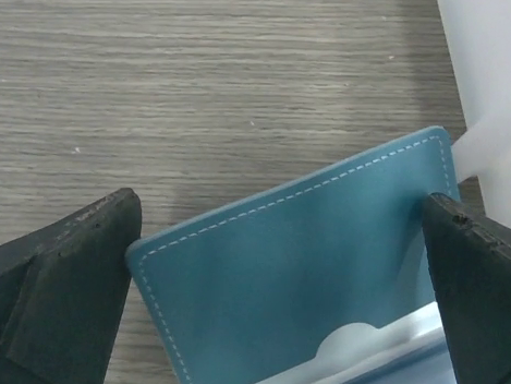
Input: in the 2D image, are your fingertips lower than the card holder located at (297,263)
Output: No.
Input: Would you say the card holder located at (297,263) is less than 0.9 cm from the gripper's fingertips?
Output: No.
